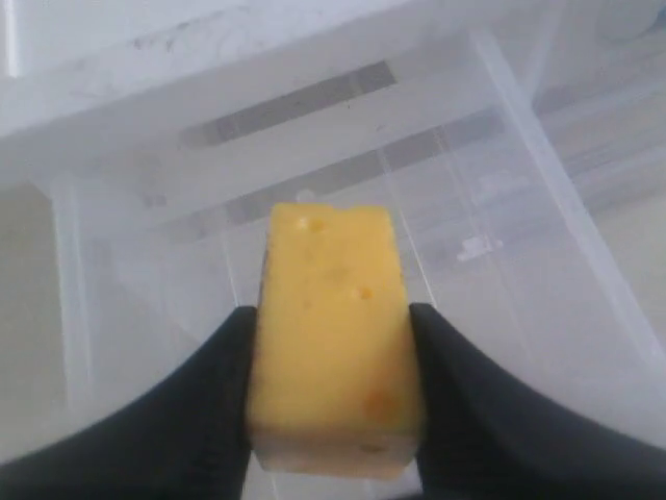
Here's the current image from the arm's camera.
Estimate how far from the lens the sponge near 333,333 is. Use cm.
About 10.4 centimetres
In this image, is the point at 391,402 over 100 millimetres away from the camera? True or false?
False
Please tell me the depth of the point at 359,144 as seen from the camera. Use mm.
About 216 millimetres
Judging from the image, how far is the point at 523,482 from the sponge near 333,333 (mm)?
About 55 millimetres
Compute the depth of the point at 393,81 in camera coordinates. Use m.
About 0.190 metres
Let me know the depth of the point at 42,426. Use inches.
About 13.5 inches
